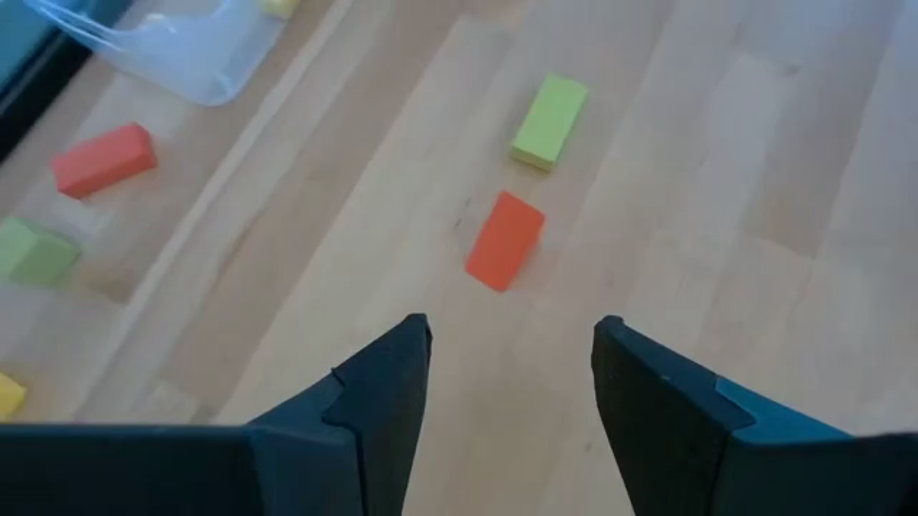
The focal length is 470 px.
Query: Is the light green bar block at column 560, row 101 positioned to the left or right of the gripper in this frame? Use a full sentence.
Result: To center on the light green bar block at column 560, row 101, the arm must translate right.
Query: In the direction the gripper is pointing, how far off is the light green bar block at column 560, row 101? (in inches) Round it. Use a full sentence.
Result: To be level with the light green bar block at column 560, row 101, the gripper must still advance 9 inches.
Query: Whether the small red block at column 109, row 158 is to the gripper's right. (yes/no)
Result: No
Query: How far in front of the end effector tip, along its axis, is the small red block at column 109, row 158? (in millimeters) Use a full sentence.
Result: Measured along the approach axis, the fingertips are short of the small red block at column 109, row 158 by 221 millimeters.
